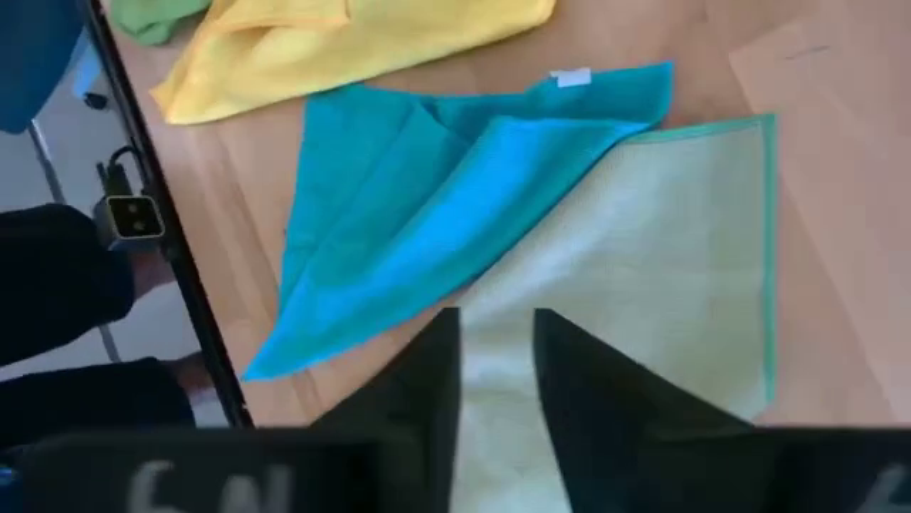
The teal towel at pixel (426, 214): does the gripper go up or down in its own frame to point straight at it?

Down

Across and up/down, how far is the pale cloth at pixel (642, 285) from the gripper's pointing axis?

Right 10.7 centimetres / down 6.5 centimetres

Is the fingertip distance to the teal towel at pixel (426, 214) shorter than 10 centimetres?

No

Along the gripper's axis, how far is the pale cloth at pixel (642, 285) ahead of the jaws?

17.2 centimetres

